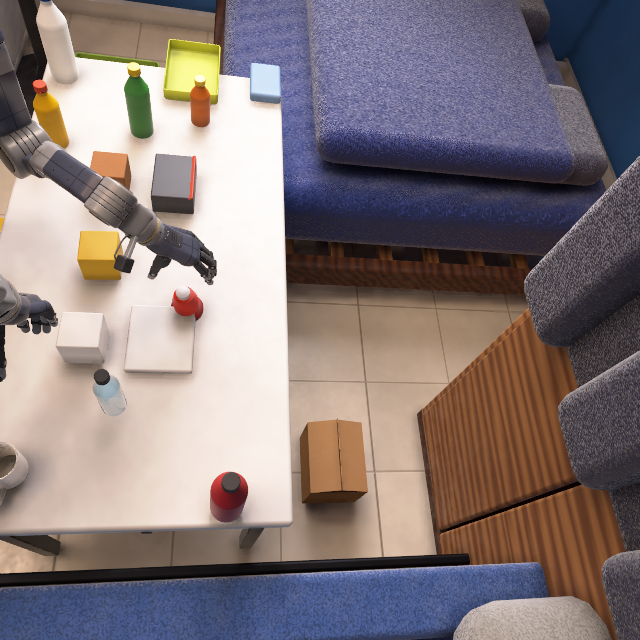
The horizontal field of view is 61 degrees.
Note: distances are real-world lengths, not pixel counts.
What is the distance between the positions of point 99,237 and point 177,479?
54.8cm

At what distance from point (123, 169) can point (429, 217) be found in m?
0.998

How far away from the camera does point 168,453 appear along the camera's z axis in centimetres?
107.7

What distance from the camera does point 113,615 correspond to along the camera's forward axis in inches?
39.40

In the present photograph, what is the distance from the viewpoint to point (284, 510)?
1.066 meters

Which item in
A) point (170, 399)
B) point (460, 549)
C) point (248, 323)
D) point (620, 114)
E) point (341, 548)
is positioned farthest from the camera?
point (620, 114)

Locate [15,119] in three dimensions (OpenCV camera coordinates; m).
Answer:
(-0.575, -0.379, 1.026)

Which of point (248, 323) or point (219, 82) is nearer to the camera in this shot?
point (248, 323)

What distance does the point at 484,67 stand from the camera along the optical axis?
1.942m

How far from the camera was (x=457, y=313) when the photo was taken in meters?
2.249

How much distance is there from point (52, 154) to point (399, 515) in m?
1.471

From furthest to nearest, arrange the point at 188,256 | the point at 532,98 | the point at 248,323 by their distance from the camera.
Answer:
the point at 532,98
the point at 248,323
the point at 188,256

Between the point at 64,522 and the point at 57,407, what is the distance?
223mm

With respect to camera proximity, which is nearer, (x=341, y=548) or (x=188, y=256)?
(x=188, y=256)

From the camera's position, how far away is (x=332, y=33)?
6.154 feet

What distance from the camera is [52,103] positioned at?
127.1 centimetres

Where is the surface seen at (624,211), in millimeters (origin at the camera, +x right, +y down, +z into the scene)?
(486, -173, 866)

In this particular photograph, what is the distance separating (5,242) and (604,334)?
4.164 feet

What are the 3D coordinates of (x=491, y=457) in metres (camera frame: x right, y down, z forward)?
(0.448, 0.359, 1.419)

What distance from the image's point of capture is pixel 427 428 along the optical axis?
1.853 metres

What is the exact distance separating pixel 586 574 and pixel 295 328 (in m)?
1.283

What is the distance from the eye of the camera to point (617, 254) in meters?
0.878

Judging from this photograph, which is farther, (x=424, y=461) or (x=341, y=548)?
(x=424, y=461)
